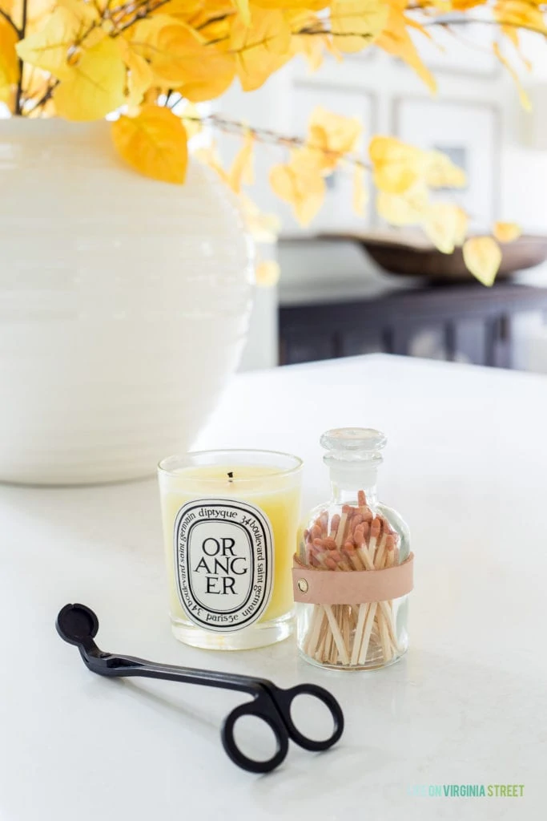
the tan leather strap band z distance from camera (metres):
0.67
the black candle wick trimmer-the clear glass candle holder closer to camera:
black candle wick trimmer
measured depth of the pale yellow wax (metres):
0.71
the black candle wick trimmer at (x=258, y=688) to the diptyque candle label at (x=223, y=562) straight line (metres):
0.10
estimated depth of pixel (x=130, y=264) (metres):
0.93
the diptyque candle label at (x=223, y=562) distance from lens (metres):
0.70
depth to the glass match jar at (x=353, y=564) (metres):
0.68
